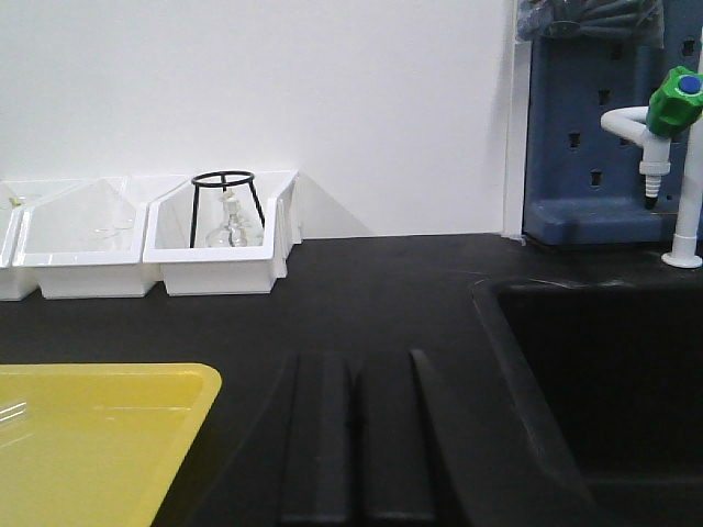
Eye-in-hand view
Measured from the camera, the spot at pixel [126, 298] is 653 millimeters away.
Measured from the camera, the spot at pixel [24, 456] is 391 millimeters away.
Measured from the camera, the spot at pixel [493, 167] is 815 millimeters away.
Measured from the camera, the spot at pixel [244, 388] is 451 millimeters away.
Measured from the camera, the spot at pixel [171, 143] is 824 millimeters away.
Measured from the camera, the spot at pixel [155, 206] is 672 millimeters away.
